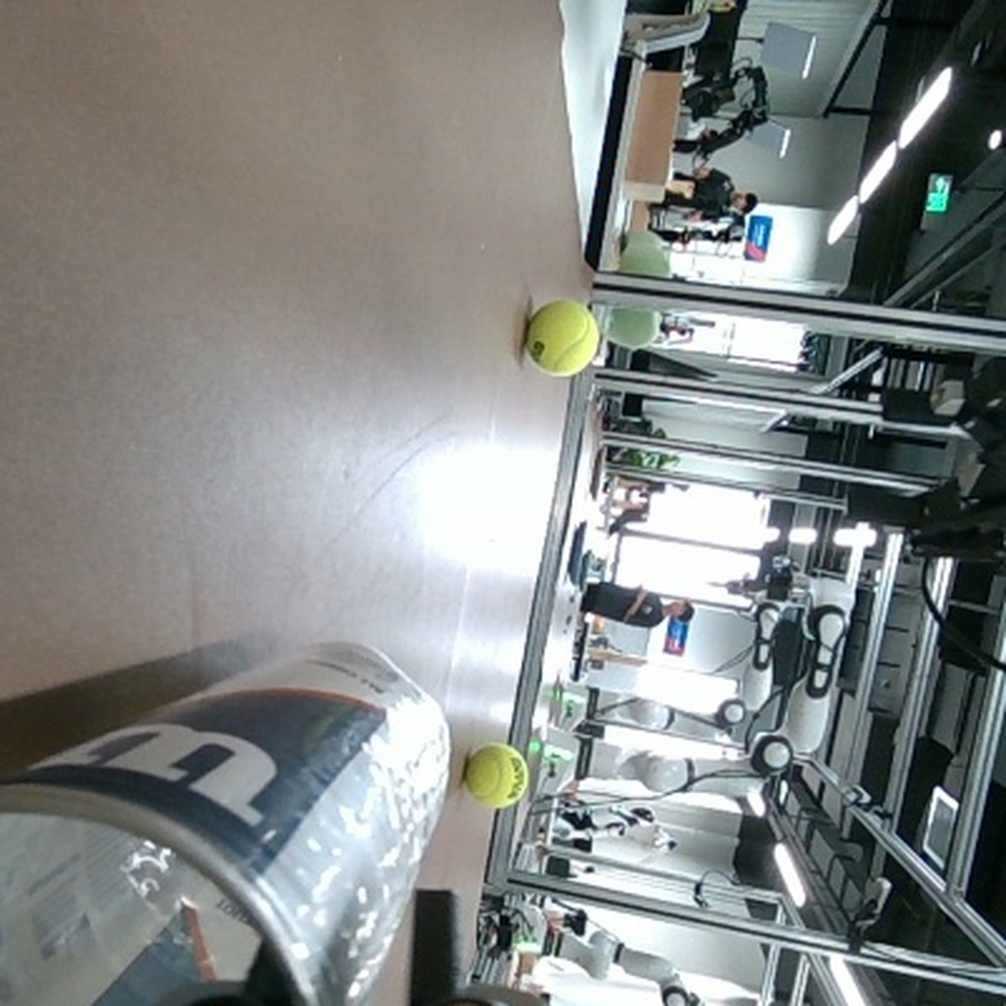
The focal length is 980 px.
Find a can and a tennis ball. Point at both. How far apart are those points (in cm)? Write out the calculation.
Can: pixel (262, 814), depth ~ 14.4 cm
Tennis ball: pixel (563, 332), depth ~ 90.3 cm
Offset across the image ~ 32.7 cm
Depth offset = 90.3 - 14.4 = 75.9 cm
Distance = sqrt(offset across the image**2 + depth offset**2) = sqrt(32.7**2 + 75.9**2) = 82.6 cm
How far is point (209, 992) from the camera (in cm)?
13.8
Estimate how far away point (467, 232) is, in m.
0.57
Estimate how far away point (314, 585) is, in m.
0.39
